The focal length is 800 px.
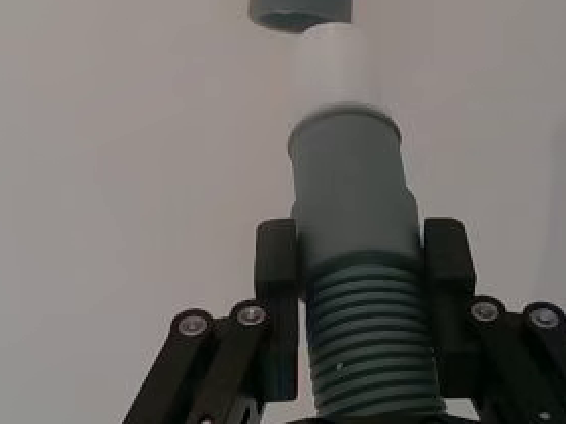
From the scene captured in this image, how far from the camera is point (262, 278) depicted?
0.155m

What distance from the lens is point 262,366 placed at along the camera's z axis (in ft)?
0.490

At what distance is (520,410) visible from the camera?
0.404ft

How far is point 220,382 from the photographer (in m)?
0.140

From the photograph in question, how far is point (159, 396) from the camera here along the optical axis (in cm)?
13.6

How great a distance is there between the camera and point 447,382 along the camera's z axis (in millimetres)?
144

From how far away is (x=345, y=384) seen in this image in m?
0.147

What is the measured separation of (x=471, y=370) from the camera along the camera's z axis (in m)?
0.143
